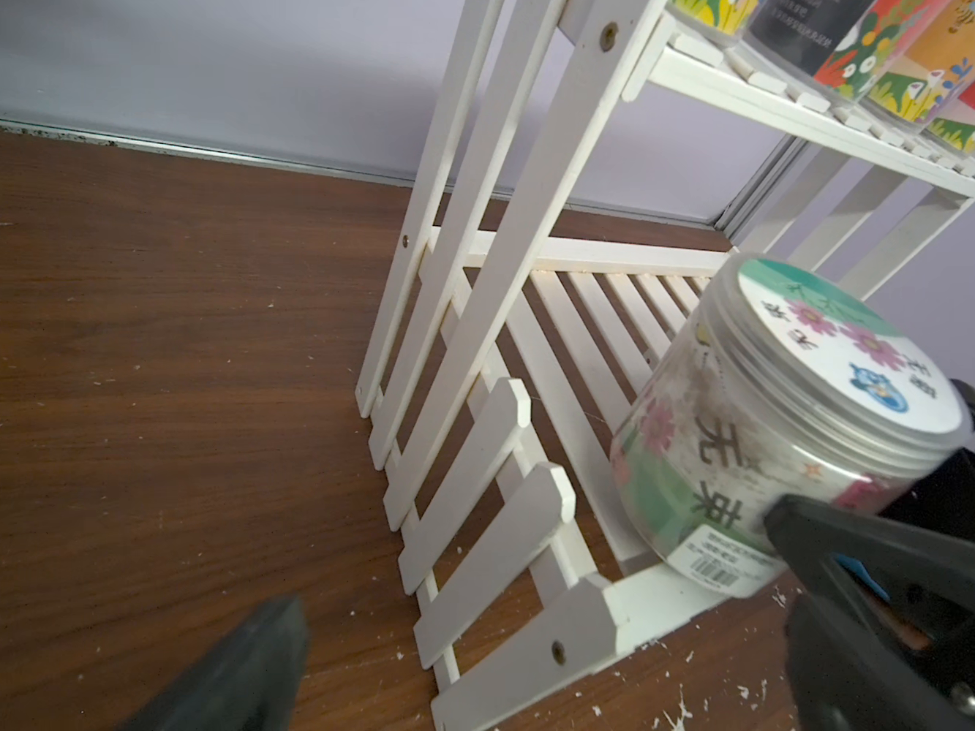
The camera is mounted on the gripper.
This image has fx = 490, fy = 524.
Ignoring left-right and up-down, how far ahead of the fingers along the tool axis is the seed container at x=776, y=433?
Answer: About 5.2 centimeters
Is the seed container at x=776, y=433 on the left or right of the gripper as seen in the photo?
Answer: Right
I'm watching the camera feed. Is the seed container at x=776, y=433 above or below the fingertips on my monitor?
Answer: Above
